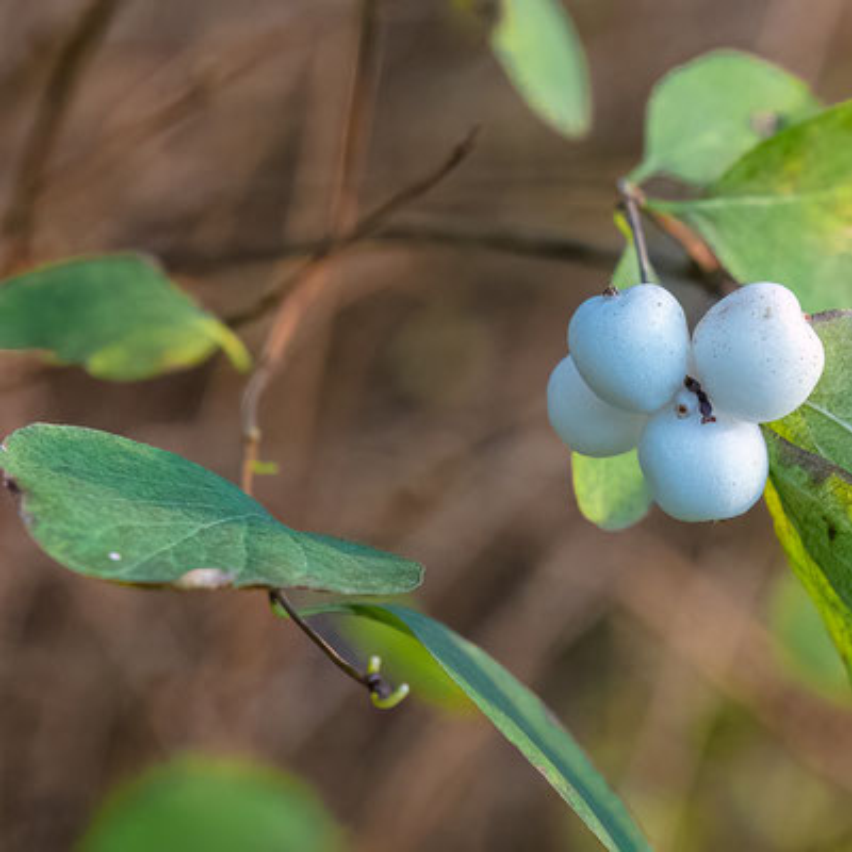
Tell me how far into the scene the round white fruit near 757,354 sits, measured from the camera.
=> approx. 0.127 metres
camera distance: the surface at 801,150 less than the surface at 169,548? Answer yes or no.
=> no
Between the surface at 56,299 and the surface at 94,527, what's closest to the camera?
=> the surface at 94,527
